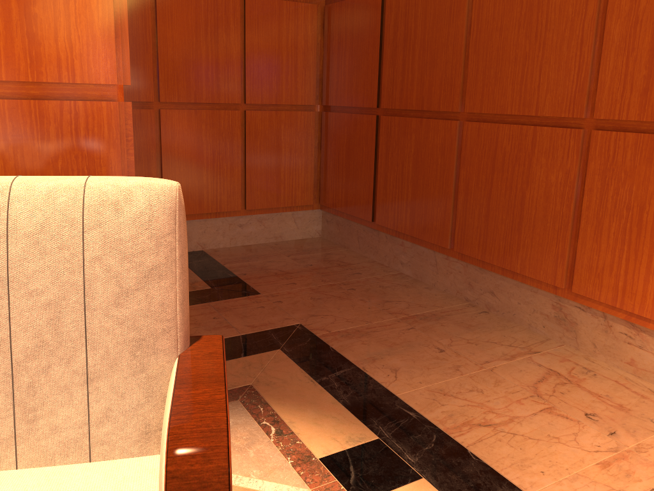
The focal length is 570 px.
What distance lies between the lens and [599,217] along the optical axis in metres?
2.50

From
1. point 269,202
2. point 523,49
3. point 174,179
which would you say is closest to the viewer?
point 523,49

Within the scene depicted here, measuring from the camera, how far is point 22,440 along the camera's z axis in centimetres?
119

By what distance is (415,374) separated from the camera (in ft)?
7.99

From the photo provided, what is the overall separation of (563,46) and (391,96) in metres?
1.31

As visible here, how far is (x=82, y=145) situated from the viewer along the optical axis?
1668 millimetres

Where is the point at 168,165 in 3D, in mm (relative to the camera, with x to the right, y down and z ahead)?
(-1115, -401, 3992)

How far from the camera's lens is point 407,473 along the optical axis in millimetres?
1788

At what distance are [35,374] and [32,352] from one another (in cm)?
5

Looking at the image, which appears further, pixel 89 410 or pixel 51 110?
pixel 51 110

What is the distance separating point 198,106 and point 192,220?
0.83m

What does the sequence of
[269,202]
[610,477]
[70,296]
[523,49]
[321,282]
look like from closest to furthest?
[70,296]
[610,477]
[523,49]
[321,282]
[269,202]

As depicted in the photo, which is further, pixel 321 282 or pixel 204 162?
pixel 204 162

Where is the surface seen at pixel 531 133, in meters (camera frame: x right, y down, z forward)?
(1.01, -0.44, 2.78)

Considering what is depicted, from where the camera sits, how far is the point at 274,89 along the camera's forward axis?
14.0 ft

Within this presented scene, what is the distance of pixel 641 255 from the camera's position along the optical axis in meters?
2.35

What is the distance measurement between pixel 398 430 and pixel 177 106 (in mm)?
2809

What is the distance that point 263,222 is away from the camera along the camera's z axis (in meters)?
4.51

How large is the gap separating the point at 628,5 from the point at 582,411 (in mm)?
1635

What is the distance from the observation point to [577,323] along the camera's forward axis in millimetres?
2705

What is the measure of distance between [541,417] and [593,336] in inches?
27.7

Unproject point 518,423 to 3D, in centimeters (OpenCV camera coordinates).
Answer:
(71, 74, 208)

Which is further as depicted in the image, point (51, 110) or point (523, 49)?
point (523, 49)
